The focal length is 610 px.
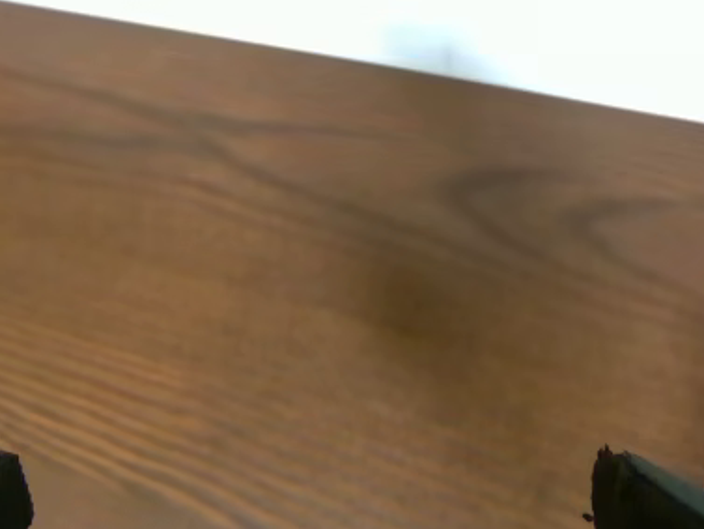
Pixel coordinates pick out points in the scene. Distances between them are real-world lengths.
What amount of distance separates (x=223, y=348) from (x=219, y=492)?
8.8 cm

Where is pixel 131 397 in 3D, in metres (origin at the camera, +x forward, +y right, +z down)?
(0.375, -0.141, 0.084)

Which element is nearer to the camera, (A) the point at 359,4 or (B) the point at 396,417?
(B) the point at 396,417

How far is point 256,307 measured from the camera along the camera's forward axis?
399mm

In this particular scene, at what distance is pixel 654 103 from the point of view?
0.433 meters

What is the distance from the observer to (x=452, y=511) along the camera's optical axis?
0.346 m

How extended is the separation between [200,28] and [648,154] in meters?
0.356

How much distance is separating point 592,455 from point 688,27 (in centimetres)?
25.5

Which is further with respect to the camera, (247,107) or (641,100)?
(247,107)

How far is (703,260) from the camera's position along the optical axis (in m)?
0.408

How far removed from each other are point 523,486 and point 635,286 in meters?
0.148

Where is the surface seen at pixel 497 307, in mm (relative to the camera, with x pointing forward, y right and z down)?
(397, 92, 28)

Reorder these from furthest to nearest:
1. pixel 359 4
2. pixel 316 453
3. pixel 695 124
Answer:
pixel 695 124 > pixel 359 4 > pixel 316 453

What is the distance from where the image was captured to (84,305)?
15.81 inches

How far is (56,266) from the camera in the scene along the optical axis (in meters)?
0.414

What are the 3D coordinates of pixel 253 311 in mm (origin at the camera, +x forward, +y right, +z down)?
(398, -66, 31)

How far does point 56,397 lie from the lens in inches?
14.76

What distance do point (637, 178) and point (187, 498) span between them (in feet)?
1.193

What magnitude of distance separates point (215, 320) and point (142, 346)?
5.1 centimetres

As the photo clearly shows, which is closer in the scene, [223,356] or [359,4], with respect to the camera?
[223,356]

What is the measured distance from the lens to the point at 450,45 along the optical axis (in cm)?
43.5

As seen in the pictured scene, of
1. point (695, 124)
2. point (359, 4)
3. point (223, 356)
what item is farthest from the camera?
point (695, 124)

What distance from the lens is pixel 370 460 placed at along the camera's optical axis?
1.174ft
